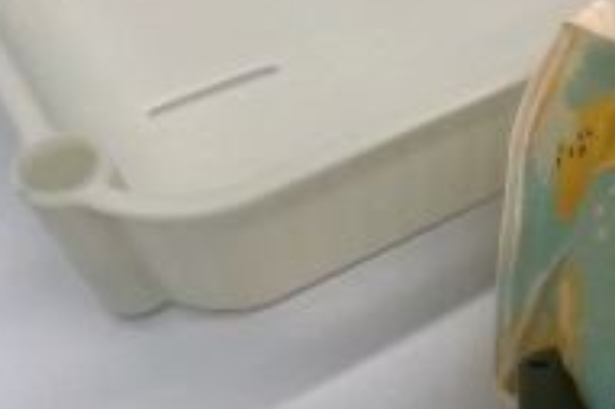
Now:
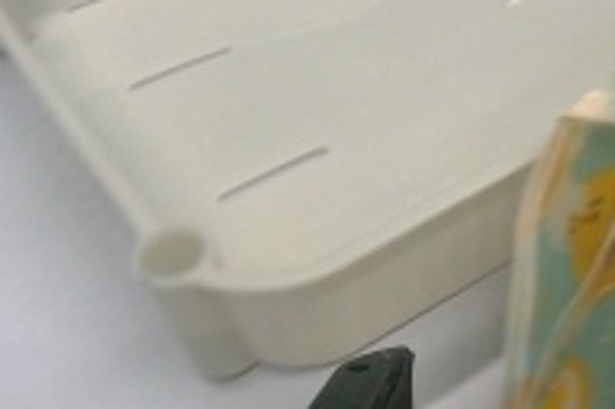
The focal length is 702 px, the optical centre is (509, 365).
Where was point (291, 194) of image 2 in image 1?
[231, 115]
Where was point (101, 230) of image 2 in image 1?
[10, 138]
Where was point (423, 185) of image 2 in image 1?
[381, 116]
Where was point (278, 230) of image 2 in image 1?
[212, 154]
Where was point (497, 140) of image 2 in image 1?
[469, 73]
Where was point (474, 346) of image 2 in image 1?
[420, 300]
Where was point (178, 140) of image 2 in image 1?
[109, 44]
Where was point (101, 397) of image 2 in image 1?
out of view
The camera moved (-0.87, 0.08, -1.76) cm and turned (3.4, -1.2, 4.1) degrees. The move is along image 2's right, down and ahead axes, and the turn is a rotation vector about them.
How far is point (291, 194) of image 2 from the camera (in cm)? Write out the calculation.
In image 1: (231, 115)
Lens distortion: small
Corrected for the turn = (231, 115) rotated by (-3.4, 1.2, -4.1) degrees = (238, 182)
Shift in x = 238 − 291 = -53 px
Pixels from centre = 238 − 509 = -271 px
Depth = (focal length × move right − pixels from centre × move ahead) ÷ shift = (702 × (-0.87) − (-271) × (-1.76)) ÷ (-53) = (-610.74 − 476.96) ÷ (-53) = -1087.7 ÷ (-53) = 20.5 cm
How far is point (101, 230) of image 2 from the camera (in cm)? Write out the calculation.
In image 1: (10, 138)
Lens distortion: too large to triangulate
Depth ≈ 19.3 cm
